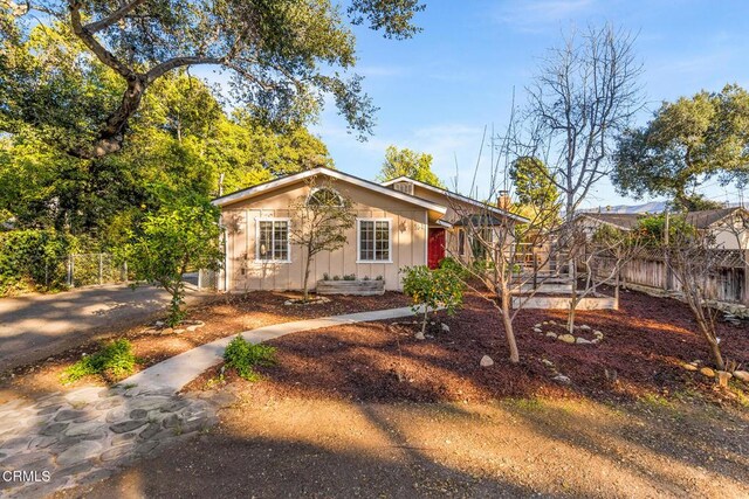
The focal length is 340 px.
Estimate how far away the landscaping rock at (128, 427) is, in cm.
345.7
